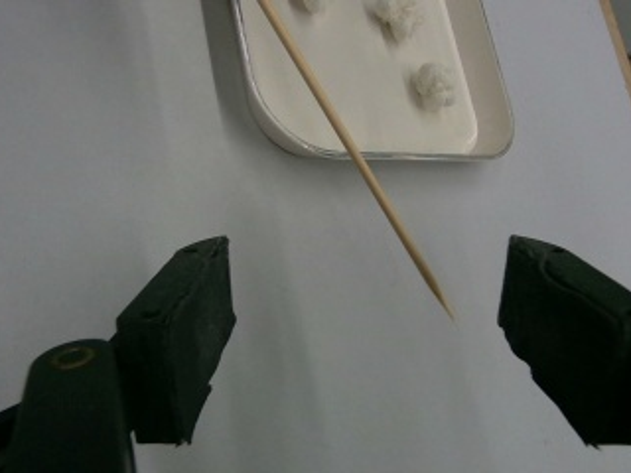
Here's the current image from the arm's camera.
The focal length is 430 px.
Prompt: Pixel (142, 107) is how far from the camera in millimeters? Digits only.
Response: 142

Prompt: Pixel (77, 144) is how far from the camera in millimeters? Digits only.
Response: 130

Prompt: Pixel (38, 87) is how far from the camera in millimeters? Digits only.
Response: 128

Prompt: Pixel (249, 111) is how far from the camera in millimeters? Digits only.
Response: 163

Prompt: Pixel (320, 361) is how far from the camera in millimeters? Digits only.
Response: 154

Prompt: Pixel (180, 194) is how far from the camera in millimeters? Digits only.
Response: 142

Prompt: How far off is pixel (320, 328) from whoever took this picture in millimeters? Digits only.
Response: 157

